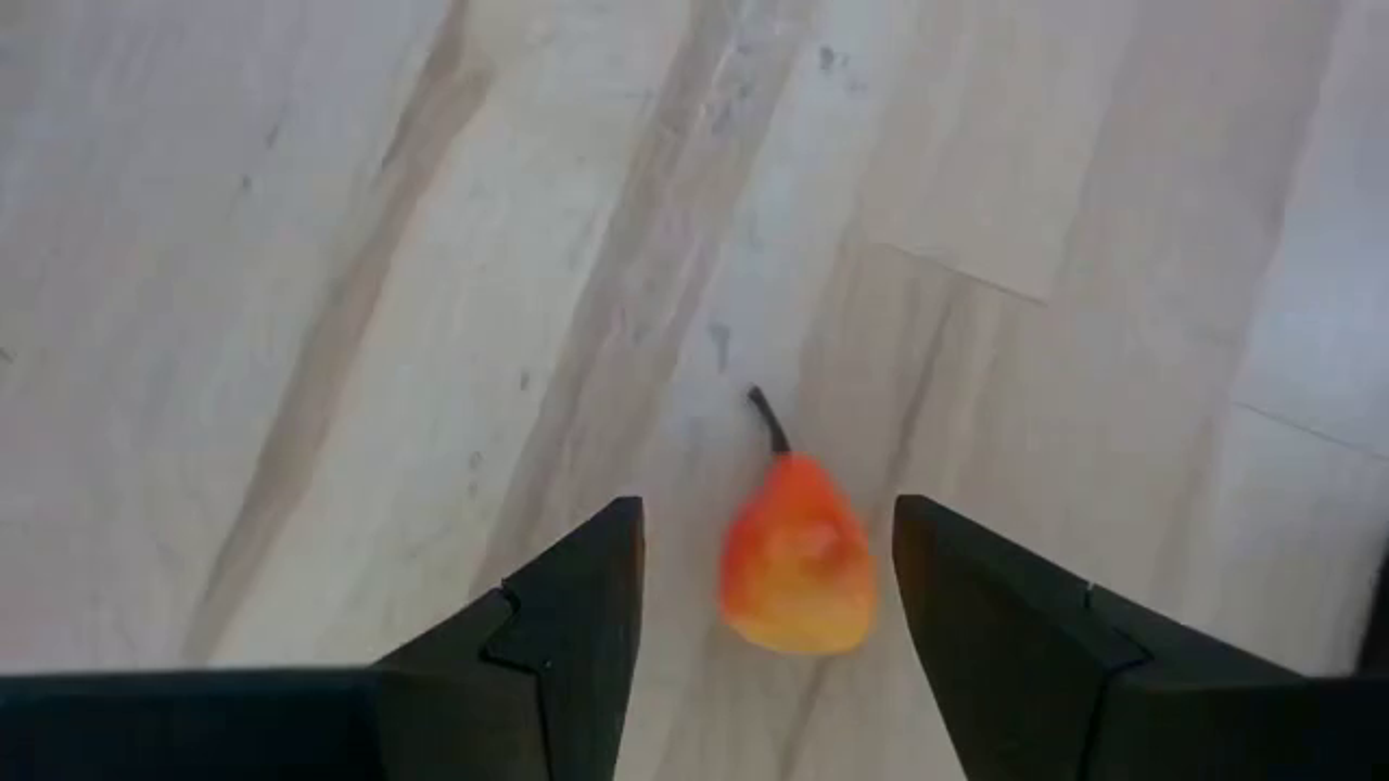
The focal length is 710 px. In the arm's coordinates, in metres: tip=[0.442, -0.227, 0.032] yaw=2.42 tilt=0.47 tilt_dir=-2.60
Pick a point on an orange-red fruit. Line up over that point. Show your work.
Orange-red fruit: pixel (797, 562)
Going straight down, the gripper lands at: (744, 513)
Error right in the picture ≈ 0.007 m
Error up in the picture ≈ -0.008 m
Picture right, in the arm's axes = (cos(yaw), sin(yaw)) = (cos(2.42), sin(2.42)) = (-0.751, 0.661)
Picture up, in the arm's axes = (-sin(yaw), cos(yaw)) = (-0.661, -0.751)
Move = error right × picture right + error up × picture up = 0.007 × (-0.751, 0.661) + (-0.008) × (-0.661, -0.751) = (0.000, 0.011) m
Goal = tip + move = (0.442, -0.227) + (0.000, 0.011) = (0.442, -0.216) m
Length of the move = √(0.000² + 0.011²) = 0.011 m
Already lined up (within 0.02 m)? 0.011 < 0.02, so yes
